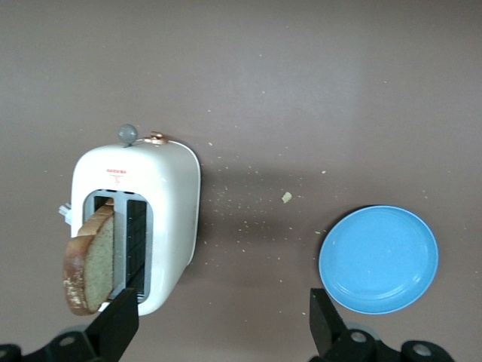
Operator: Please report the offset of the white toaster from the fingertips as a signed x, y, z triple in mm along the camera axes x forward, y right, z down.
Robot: (177, -100, -73)
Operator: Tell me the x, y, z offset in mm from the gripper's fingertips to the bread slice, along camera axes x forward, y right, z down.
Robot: (137, -150, 9)
